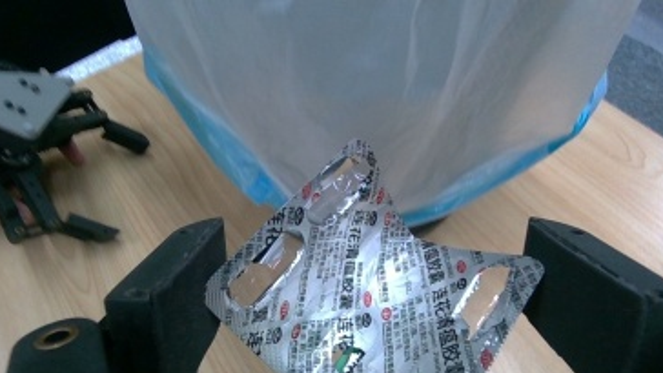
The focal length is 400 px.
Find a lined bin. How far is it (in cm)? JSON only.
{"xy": [381, 90], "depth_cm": 11.8}
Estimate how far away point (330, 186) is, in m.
0.093
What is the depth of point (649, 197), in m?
0.339
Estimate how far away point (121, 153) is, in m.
0.399
